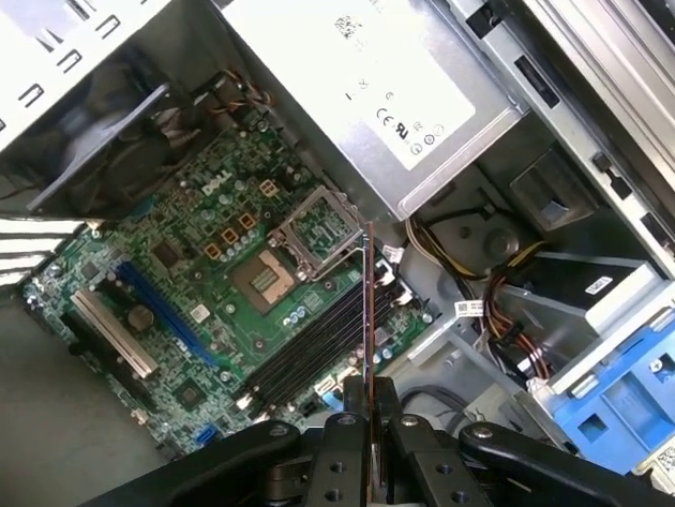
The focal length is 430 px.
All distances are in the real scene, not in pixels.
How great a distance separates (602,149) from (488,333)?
0.173 m

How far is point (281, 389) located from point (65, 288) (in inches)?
7.66

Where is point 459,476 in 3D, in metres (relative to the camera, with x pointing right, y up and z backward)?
(0.025, -0.046, -0.086)

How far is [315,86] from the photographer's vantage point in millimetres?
198

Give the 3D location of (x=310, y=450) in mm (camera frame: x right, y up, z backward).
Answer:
(-7, -51, -109)

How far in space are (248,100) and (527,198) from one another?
7.81 inches

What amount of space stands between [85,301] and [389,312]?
24.2 centimetres

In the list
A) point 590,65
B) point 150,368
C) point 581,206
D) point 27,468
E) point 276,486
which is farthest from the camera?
point 150,368

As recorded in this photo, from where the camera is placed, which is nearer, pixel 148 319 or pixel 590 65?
pixel 590 65

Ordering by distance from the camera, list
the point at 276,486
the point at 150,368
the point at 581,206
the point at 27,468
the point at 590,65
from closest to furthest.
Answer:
1. the point at 276,486
2. the point at 590,65
3. the point at 581,206
4. the point at 27,468
5. the point at 150,368

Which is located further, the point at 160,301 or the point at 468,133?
the point at 160,301

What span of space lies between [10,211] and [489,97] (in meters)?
0.268

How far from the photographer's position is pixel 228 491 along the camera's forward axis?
0.093 metres

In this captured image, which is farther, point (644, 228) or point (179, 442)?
point (179, 442)

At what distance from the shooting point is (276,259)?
34.1 centimetres

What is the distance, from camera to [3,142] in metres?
0.182

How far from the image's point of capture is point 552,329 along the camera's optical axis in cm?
26.3

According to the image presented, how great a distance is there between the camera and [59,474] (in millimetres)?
265

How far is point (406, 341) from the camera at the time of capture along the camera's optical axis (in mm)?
348

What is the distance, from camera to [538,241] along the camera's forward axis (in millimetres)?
348

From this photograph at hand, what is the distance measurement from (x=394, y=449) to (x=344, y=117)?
14.6 centimetres

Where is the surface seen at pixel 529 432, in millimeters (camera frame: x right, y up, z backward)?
(144, -134, -311)

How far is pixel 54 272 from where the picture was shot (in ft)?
1.123
